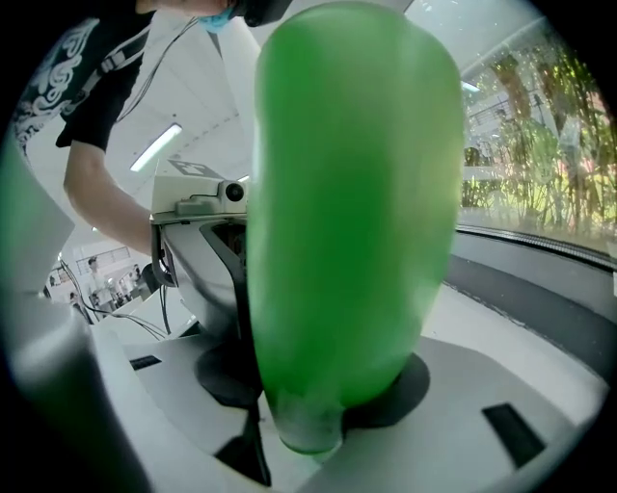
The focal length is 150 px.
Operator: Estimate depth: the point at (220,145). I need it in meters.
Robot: approximately 3.174 m
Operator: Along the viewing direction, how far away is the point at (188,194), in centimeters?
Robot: approximately 9.6 cm
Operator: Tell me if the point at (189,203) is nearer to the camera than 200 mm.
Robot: yes
